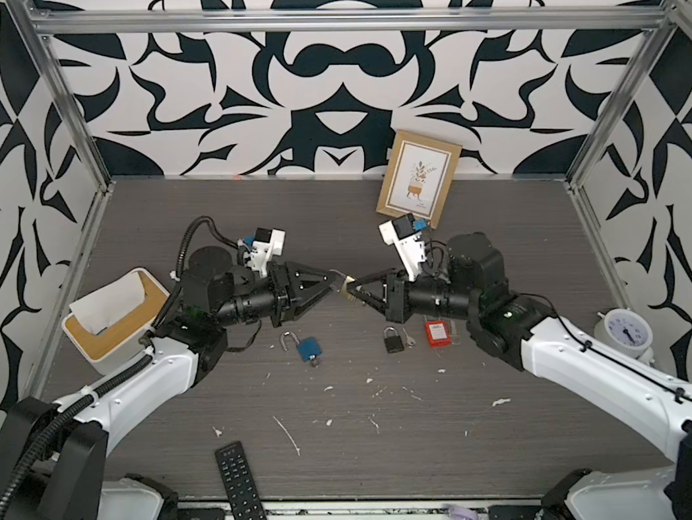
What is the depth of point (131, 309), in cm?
93.9
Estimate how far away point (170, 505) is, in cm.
66.8
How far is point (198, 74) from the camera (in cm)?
106.6
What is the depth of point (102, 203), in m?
1.24
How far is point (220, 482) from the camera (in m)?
0.80
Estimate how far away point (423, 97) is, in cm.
111.3
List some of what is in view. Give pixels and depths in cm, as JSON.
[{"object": "red padlock", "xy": [437, 333], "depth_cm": 96.1}, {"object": "black padlock", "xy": [393, 341], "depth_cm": 96.3}, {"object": "blue padlock", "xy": [309, 349], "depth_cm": 95.2}, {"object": "white alarm clock", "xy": [625, 330], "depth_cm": 94.8}]
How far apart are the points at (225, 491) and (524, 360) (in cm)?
50.4
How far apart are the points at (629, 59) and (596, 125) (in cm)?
16.4
